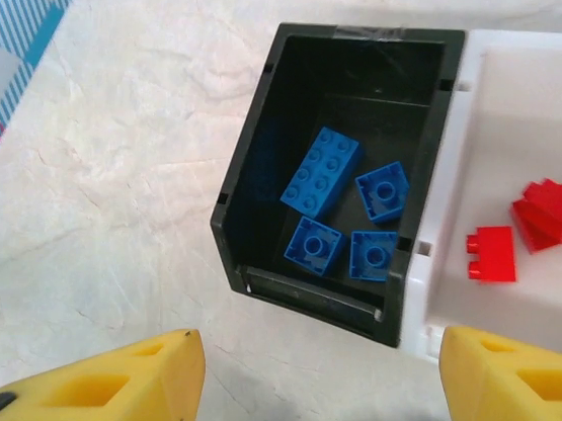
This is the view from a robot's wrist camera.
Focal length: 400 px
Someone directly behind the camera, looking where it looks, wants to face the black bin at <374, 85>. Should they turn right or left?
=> Right
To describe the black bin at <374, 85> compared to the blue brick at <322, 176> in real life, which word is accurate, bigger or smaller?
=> Bigger
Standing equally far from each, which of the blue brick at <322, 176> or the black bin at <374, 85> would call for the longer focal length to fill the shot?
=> The blue brick
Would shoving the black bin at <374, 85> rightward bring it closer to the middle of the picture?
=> No
